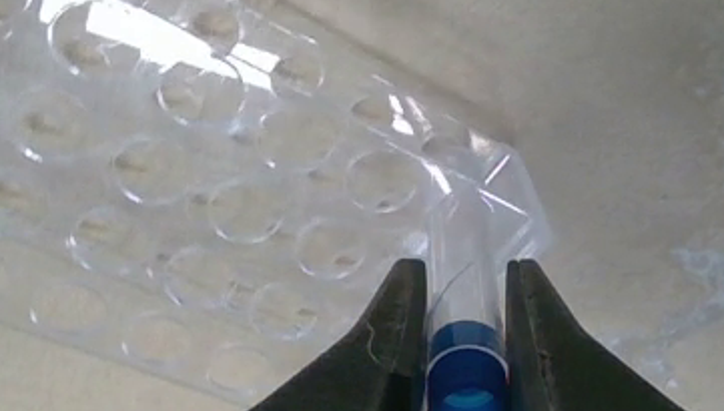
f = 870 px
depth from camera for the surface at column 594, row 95 Approx. 7.9 inches
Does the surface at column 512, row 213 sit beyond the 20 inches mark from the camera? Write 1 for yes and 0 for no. 0
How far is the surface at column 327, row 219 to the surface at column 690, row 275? Approx. 4.1 inches
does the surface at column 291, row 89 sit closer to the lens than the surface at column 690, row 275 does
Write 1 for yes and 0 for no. 1
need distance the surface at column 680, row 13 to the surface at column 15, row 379 Approx. 7.4 inches
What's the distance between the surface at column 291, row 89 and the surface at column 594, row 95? Approx. 2.8 inches
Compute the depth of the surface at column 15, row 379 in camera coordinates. Approx. 9.3 inches
